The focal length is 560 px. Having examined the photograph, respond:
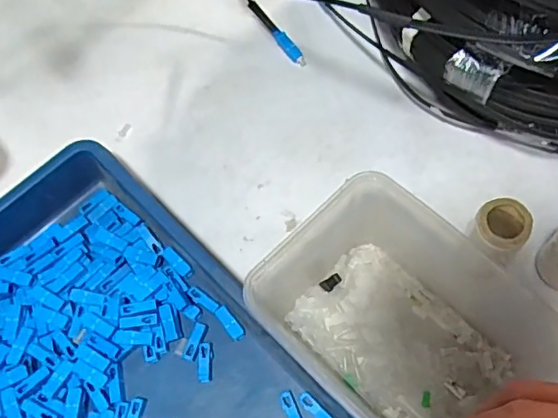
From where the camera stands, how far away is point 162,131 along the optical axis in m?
0.463

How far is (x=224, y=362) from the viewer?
37.7 cm

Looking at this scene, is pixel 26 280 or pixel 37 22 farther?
pixel 37 22

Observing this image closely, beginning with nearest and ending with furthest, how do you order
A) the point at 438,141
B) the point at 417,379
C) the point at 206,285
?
the point at 417,379, the point at 206,285, the point at 438,141

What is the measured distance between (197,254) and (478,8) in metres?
0.249

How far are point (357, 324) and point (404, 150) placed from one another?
0.476ft

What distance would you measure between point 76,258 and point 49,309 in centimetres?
4.0

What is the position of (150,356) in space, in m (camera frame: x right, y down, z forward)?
(-0.086, 0.100, 0.378)

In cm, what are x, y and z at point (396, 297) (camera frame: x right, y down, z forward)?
(8.2, 6.2, 38.4)

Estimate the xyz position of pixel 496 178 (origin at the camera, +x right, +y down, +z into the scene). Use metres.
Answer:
(0.165, -0.023, 0.416)

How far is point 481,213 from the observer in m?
0.339

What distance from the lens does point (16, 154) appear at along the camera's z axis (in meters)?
0.464

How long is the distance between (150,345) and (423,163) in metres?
0.242

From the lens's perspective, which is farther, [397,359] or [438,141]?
[438,141]

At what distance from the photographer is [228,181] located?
1.447 ft

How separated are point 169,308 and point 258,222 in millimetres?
91

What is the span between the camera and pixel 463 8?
1.141ft

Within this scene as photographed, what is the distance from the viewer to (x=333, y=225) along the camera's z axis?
400 millimetres

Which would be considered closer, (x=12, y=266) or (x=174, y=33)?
(x=12, y=266)

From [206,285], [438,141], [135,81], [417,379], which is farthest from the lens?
[135,81]

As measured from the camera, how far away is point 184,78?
1.584 feet

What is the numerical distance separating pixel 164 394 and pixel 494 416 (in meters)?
0.229

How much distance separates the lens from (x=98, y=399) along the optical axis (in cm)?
36.8
